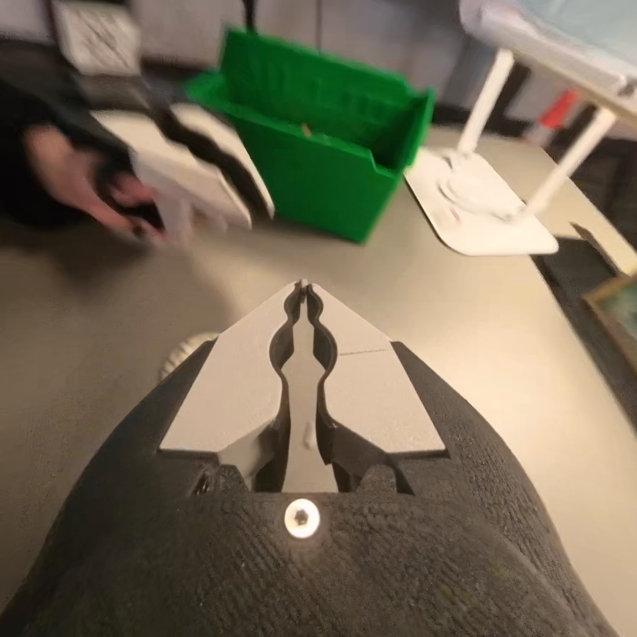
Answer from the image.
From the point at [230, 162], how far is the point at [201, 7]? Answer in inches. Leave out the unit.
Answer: 107.9
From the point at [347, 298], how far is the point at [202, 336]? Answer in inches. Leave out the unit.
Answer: 5.4
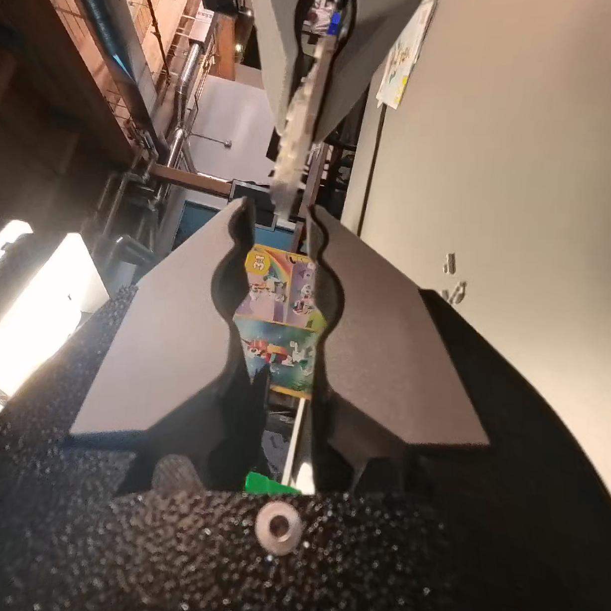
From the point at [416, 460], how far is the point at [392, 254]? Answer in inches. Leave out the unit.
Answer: 13.6
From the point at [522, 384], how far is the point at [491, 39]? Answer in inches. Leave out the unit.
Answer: 12.3
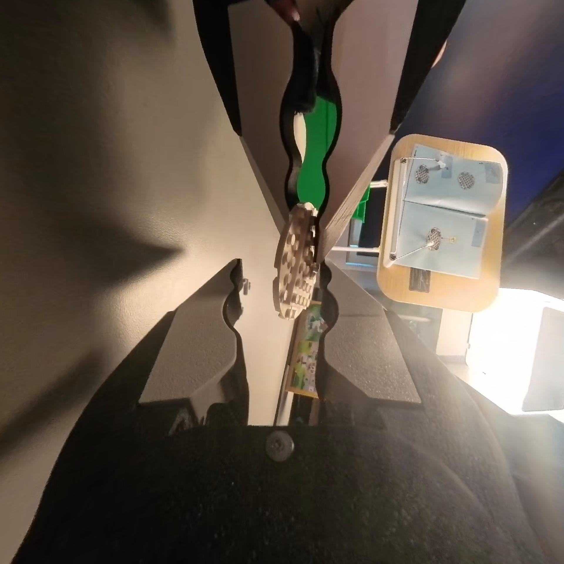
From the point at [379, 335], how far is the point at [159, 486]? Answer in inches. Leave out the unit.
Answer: 2.8
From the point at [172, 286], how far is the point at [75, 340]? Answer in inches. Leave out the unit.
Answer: 2.0
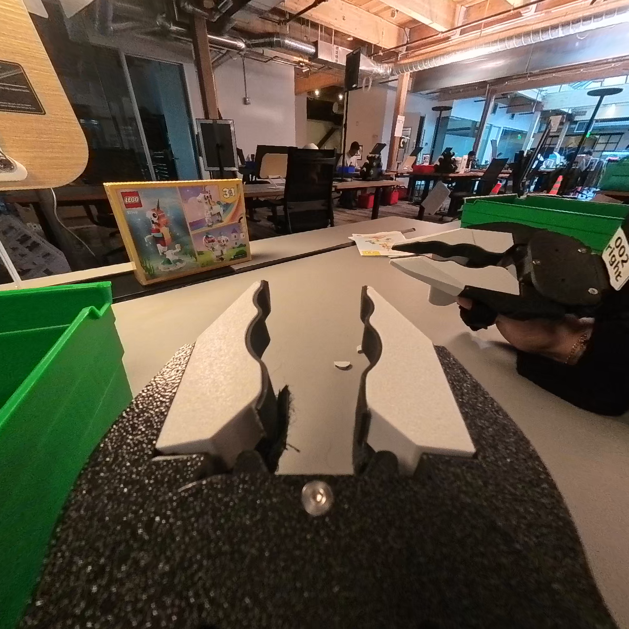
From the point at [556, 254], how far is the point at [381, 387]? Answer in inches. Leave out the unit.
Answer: 9.4
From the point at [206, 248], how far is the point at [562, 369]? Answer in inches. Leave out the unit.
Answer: 19.2
